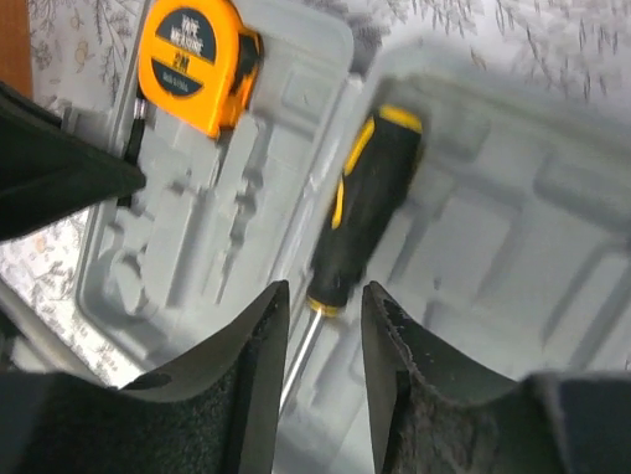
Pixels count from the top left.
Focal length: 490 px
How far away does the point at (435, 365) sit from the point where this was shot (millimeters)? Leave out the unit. 82
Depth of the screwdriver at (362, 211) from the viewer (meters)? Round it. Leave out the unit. 0.19
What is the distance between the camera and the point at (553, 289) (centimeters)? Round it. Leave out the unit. 17
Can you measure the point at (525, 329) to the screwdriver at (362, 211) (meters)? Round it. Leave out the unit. 0.07
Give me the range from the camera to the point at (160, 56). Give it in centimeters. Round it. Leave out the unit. 23
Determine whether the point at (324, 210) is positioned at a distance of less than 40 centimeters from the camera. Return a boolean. true
